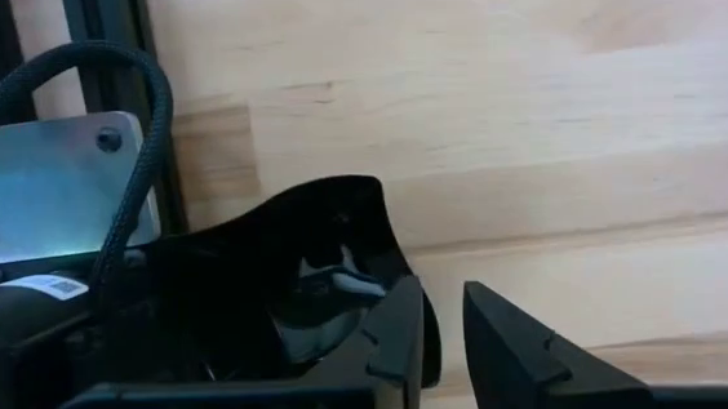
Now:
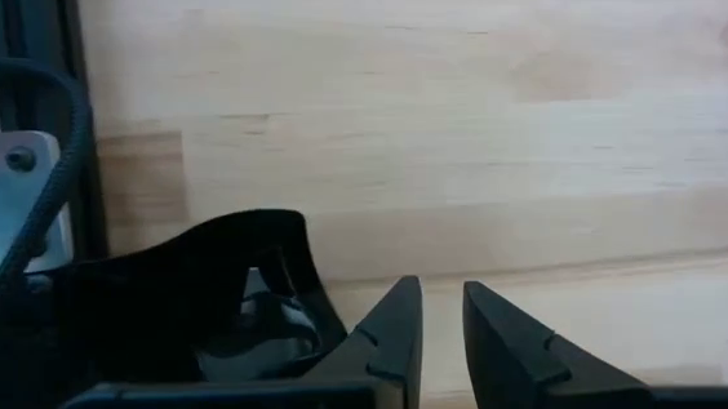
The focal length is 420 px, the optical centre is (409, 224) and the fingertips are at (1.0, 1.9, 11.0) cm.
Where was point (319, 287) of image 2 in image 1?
[396, 254]
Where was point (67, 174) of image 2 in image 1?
[157, 151]
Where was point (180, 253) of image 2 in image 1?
[259, 225]
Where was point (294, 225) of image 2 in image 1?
[372, 190]
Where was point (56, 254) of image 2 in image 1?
[147, 230]
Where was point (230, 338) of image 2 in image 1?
[307, 310]
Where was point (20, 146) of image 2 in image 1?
[106, 127]
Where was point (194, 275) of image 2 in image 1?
[274, 246]
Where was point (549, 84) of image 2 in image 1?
[620, 33]
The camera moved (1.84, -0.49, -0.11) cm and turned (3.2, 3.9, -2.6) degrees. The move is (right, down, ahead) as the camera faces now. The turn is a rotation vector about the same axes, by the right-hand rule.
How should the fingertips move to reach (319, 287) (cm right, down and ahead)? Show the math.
In image 1: (396, 254)
Lens distortion: small
With the camera's turn undone = (396, 254) rotated by (-3.2, -3.9, 2.6) degrees = (365, 277)
Shift in x = 365 - 319 = 46 px
Pixels from centre = 365 - 409 = -44 px
Depth = (focal length × move right - pixels from centre × move ahead) / shift = (420 × 1.84 - (-44) × (-0.11)) / 46 = (772.8 - 4.84) / 46 = 767.96 / 46 = 16.7 cm
Right of the camera = (x - centre x) × depth / focal length = (319 - 409) × 16.7 / 420 = -3.6 cm
Down from the camera = (y - centre y) × depth / focal length = (287 - 224) × 16.7 / 420 = 2.5 cm
From the fingertips = (right, down, depth) - fingertips = (-3.6, 2.5, 16.7) - (1.0, 1.9, 11.0) = (-4.6, 0.6, 5.7) cm
Would closing now pinch that exact spot? no
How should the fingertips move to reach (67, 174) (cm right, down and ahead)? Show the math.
In image 1: (157, 151)
Lens distortion: small
With the camera's turn undone = (157, 151) rotated by (-3.2, -3.9, 2.6) degrees = (122, 160)
Shift in x = 122 - 67 = 55 px
Pixels from centre = 122 - 409 = -287 px
Depth = (focal length × move right - pixels from centre × move ahead) / shift = (420 × 1.84 - (-287) × (-0.11)) / 55 = (772.8 - 31.57) / 55 = 741.23 / 55 = 13.5 cm
Right of the camera = (x - centre x) × depth / focal length = (67 - 409) × 13.5 / 420 = -11.0 cm
Down from the camera = (y - centre y) × depth / focal length = (174 - 224) × 13.5 / 420 = -1.6 cm
From the fingertips = (right, down, depth) - fingertips = (-11.0, -1.6, 13.5) - (1.0, 1.9, 11.0) = (-12.0, -3.5, 2.5) cm
Would closing now pinch that exact spot? no
